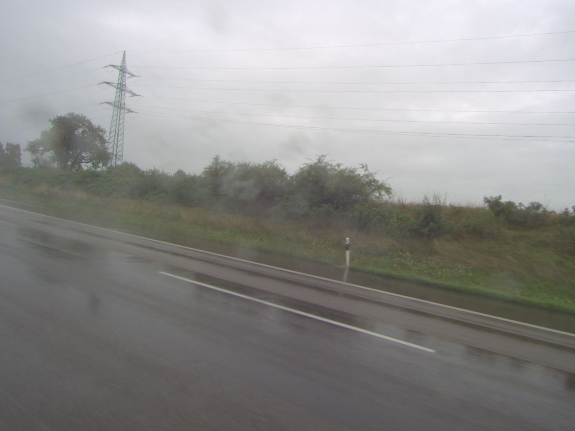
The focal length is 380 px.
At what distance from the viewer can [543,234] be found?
16.0 m

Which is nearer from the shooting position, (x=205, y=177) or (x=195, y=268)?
(x=195, y=268)

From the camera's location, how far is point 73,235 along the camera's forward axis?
1305cm

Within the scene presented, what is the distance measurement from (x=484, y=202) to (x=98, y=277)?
18705 millimetres

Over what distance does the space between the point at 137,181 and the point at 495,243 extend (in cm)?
2659

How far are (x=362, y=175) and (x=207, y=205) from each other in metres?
11.3

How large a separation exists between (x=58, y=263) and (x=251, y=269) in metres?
4.42

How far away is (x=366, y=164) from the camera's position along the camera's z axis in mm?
21942

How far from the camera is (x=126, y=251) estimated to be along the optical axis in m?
11.1

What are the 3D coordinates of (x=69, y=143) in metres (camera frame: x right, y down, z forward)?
(-38.04, -12.12, 69.95)

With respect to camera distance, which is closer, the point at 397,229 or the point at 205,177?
the point at 397,229

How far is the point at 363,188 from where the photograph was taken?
2131 centimetres

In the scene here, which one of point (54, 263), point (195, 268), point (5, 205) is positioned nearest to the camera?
point (54, 263)

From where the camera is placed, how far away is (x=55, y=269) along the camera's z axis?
7297 millimetres

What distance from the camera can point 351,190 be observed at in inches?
843

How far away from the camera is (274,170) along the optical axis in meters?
26.4

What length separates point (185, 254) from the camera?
1199 centimetres

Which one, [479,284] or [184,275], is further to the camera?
[479,284]

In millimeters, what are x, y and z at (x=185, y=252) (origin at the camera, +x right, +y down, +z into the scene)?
(-3205, 1129, 12275)

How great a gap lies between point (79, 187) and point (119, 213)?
956cm

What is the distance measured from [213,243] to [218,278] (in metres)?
10.5

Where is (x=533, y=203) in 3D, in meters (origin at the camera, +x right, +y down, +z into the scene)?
(11.86, -0.56, 17.33)

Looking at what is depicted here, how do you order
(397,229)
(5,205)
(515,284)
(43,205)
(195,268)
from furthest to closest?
(43,205)
(5,205)
(397,229)
(515,284)
(195,268)
